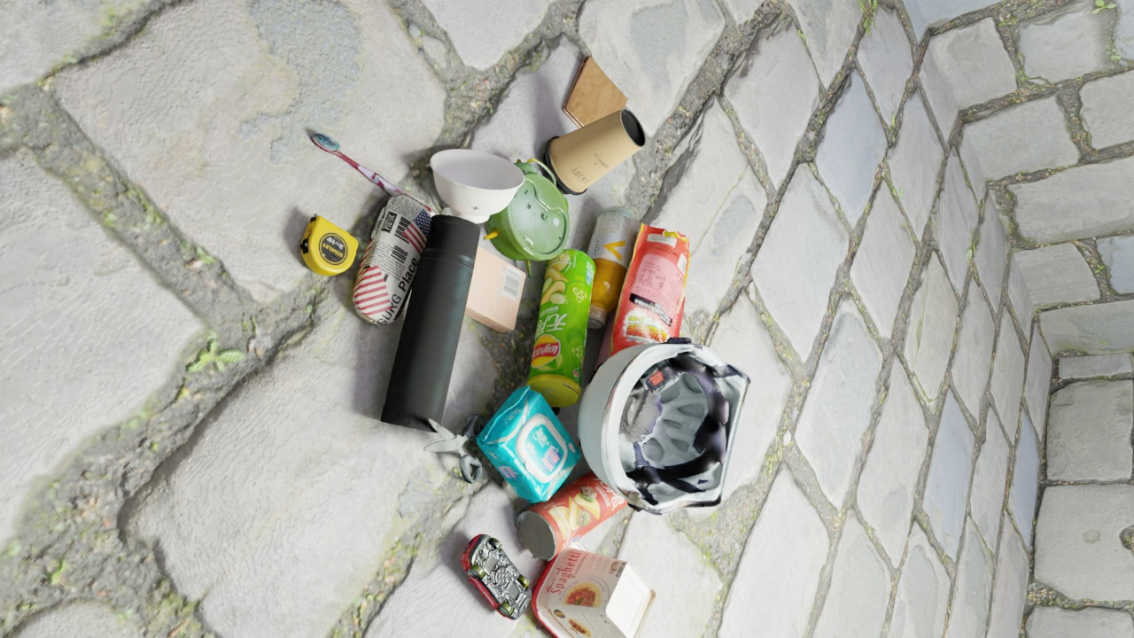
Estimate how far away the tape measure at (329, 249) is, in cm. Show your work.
Opposite edges: (302, 234), (351, 264)
True size across the line of sight ≈ 6.3 cm
Size in pixels = √((351 − 302)² + (264 − 234)²) = 57 px
Focal length ≈ 810 px
Depth = focal length × true size / size in pixels = 810 × 6.3 / 57 = 89.5 cm
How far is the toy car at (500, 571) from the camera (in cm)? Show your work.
Opposite edges: (469, 540), (523, 613)
True size across the line of sight ≈ 10.9 cm
Size in pixels = √((523 − 469)² + (613 − 540)²) = 91 px
Depth = focal length × true size / size in pixels = 810 × 10.9 / 91 = 97.0 cm
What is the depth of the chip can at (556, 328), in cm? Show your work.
Opposite edges: (570, 248), (552, 408)
True size across the line of sight ≈ 21.4 cm
Size in pixels = √((570 − 552)² + (408 − 248)²) = 161 px
Depth = focal length × true size / size in pixels = 810 × 21.4 / 161 = 107.7 cm
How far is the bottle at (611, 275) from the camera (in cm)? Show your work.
Opposite edges: (622, 206), (589, 327)
True size across the line of sight ≈ 18.5 cm
Size in pixels = √((622 − 589)² + (327 − 206)²) = 125 px
Depth = focal length × true size / size in pixels = 810 × 18.5 / 125 = 119.9 cm
